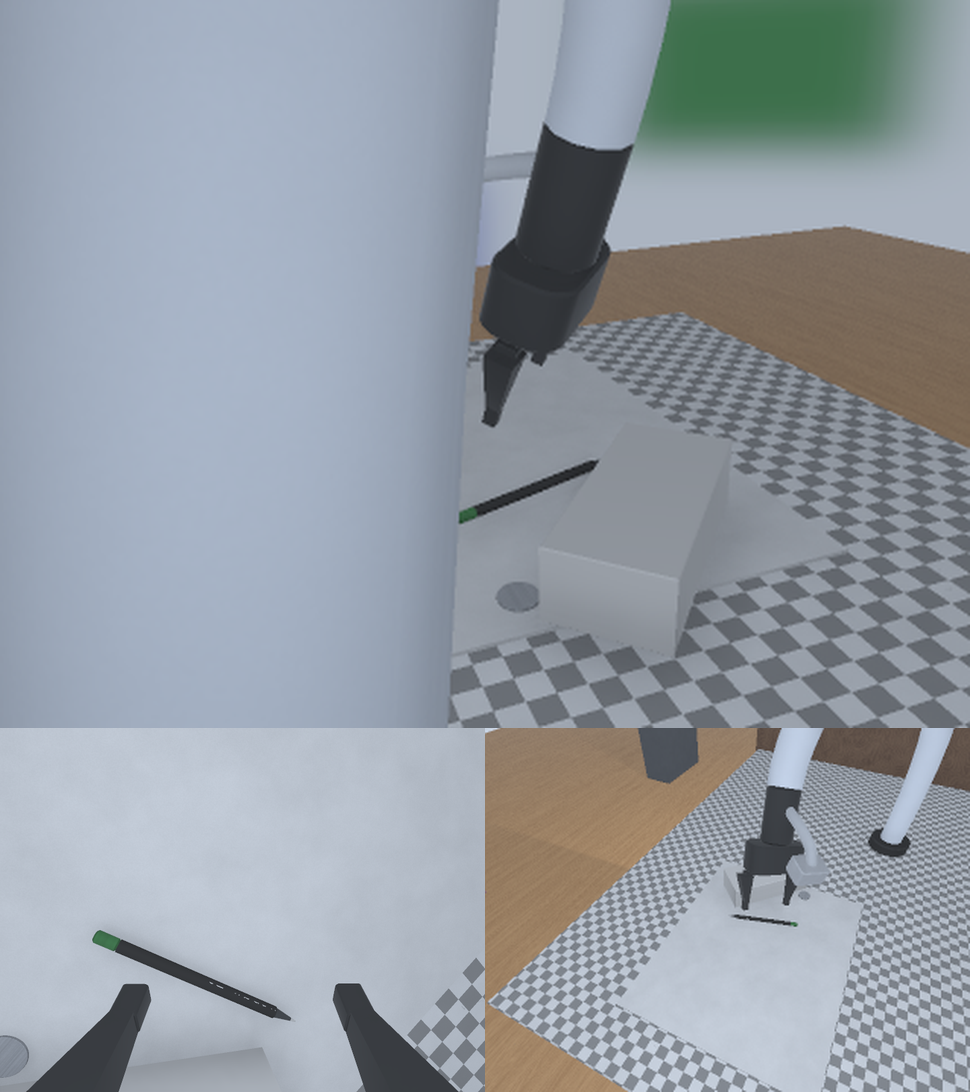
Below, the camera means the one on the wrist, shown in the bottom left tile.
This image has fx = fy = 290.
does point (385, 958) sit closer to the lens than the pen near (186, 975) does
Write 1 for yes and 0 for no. 0
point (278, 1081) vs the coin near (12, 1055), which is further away Point (278, 1081)
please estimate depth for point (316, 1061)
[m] 0.197 metres
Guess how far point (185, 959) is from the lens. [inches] 6.7 inches
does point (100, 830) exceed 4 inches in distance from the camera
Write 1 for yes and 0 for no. 1
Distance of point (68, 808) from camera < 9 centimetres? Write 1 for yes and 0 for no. 0
